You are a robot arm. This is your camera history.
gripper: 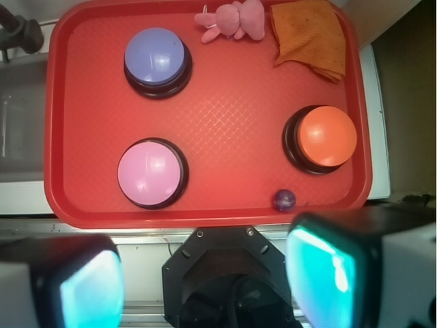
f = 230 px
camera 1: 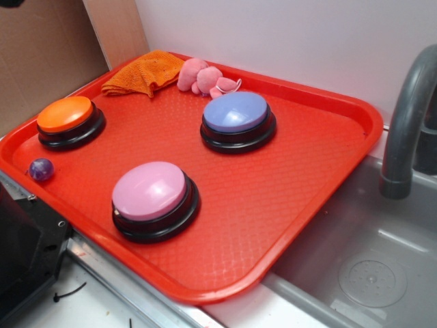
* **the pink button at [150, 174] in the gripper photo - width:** 7 centimetres
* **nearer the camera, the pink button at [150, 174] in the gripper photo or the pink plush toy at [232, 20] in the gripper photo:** the pink button
